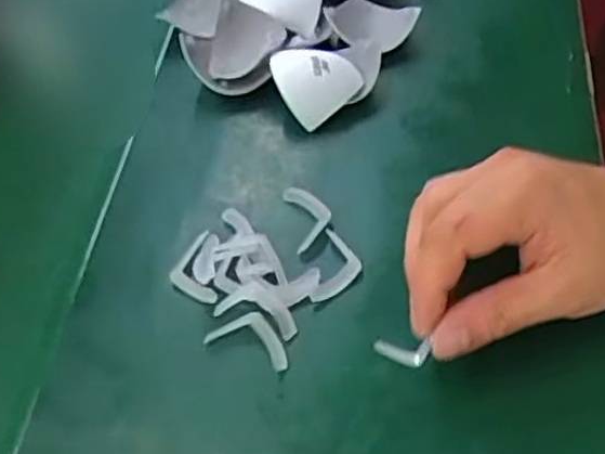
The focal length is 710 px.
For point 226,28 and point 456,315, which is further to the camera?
point 226,28

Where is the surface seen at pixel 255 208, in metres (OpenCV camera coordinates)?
(-0.027, -0.010, 0.432)

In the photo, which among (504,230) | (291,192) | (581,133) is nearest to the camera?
(504,230)

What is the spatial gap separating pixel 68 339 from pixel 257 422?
0.364 feet

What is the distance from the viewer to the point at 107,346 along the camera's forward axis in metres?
0.38

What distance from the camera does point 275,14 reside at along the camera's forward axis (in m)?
0.50

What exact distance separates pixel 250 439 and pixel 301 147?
0.626ft

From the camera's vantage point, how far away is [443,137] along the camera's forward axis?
46.5 centimetres

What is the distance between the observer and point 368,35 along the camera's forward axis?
18.85 inches

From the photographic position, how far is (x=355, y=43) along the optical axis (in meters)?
0.48

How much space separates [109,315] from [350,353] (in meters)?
0.13

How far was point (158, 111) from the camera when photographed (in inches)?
20.06

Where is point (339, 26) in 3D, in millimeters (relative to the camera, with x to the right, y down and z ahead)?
(27, -136, 499)

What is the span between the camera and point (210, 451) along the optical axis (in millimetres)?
348

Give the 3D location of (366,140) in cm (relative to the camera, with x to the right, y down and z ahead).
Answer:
(4.2, -5.4, 45.6)

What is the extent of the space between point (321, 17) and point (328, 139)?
97 millimetres

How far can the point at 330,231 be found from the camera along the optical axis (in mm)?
410

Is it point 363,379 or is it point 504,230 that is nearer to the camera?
point 504,230

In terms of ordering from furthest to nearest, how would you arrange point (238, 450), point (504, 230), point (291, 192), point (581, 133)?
point (581, 133), point (291, 192), point (238, 450), point (504, 230)

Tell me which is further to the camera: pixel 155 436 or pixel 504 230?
pixel 155 436

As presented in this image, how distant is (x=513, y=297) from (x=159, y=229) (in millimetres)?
219

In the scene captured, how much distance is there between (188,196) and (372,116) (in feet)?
0.42

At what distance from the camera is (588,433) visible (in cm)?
33.2
